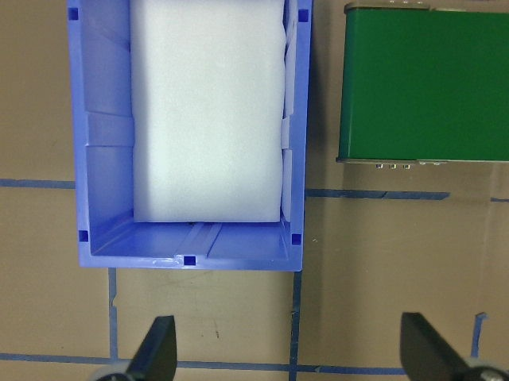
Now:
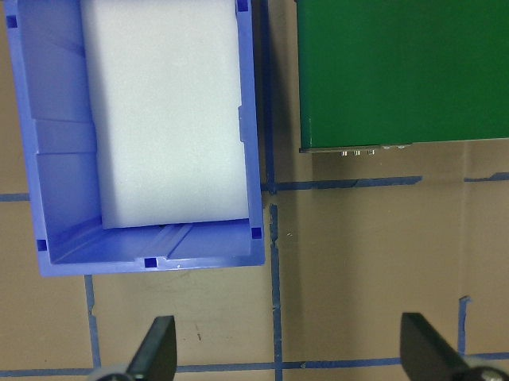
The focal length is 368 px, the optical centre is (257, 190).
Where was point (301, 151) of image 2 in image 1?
[338, 160]
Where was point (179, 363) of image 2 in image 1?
[195, 360]
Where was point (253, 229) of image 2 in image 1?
[293, 235]
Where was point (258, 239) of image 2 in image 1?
[296, 245]
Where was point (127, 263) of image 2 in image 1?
[166, 259]
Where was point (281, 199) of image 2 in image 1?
[309, 205]
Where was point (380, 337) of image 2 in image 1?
[395, 347]
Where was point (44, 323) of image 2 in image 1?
[64, 310]
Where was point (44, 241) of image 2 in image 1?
[85, 232]
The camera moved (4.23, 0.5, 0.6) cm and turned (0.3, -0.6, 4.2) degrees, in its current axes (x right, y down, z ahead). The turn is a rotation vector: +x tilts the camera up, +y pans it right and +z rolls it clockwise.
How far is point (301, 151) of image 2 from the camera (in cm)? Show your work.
In image 1: (338, 160)
Lens distortion: small
Corrected for the turn = (338, 160) rotated by (-0.3, 0.6, -4.2) degrees = (340, 156)
Shift in x = 340 - 301 = 39 px
Pixels from centre = 340 - 257 = 83 px
Depth = (focal length × move right - pixels from centre × move ahead) / shift = (368 × 4.23 - 83 × 0.6) / 39 = (1556.64 - 49.8) / 39 = 1506.84 / 39 = 38.6 cm
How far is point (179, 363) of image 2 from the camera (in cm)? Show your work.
In image 1: (195, 360)
Lens distortion: small
Corrected for the turn = (195, 360) rotated by (-0.3, 0.6, -4.2) degrees = (211, 366)
Shift in x = 211 - 179 = 32 px
Pixels from centre = 211 - 257 = -46 px
Depth = (focal length × move right - pixels from centre × move ahead) / shift = (368 × 4.23 - (-46) × 0.6) / 32 = (1556.64 - (-27.6)) / 32 = 1584.24 / 32 = 49.5 cm
